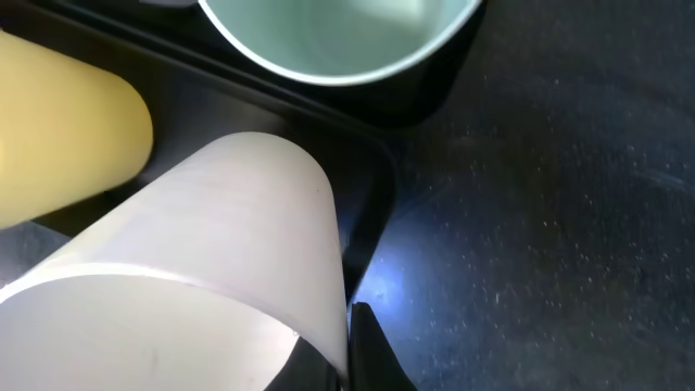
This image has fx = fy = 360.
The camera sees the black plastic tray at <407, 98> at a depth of 16 centimetres.
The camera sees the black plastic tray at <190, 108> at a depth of 17 centimetres.
